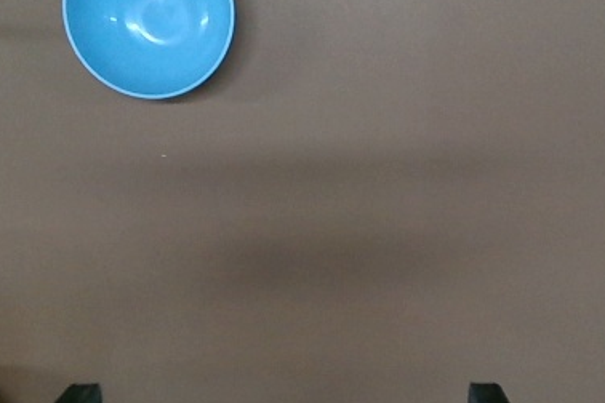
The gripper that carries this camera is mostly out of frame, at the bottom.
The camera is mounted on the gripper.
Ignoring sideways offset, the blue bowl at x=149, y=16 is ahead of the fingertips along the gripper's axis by 37 cm.
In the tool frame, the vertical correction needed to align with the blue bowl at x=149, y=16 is 15 cm up.
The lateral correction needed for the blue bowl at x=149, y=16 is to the left.
